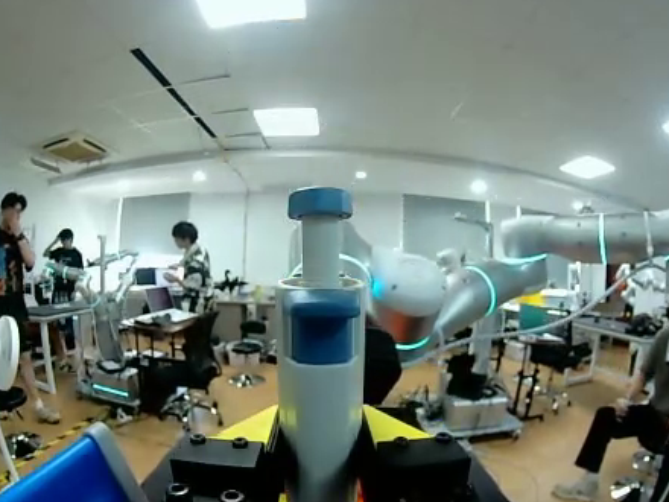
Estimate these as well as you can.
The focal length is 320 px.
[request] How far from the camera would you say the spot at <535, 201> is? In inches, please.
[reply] 192.7 in.
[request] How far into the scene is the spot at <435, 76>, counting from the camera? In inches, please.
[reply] 83.9 in.
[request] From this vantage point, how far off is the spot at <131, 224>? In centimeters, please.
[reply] 529.9 cm.
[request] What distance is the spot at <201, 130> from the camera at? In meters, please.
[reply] 3.076 m.
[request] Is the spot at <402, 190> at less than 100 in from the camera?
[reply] No.
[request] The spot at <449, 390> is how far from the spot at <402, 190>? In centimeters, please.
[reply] 377.4 cm.
